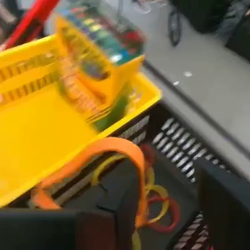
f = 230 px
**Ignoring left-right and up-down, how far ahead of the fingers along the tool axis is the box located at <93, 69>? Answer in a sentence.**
The remaining forward travel before the fingers are even with the box located at <93, 69> is 8.5 cm.

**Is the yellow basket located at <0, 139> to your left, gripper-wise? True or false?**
true

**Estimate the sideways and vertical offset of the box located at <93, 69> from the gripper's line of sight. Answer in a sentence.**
Aligning the claw with the box located at <93, 69> in the gripper's frame takes 5.6 cm to the left and 3.5 cm up.

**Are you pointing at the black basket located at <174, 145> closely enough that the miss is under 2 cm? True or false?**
false

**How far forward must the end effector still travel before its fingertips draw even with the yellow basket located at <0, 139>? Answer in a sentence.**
The axial distance from the jaws to the yellow basket located at <0, 139> is 8.8 cm.

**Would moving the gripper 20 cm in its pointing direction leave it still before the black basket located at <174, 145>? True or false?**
false

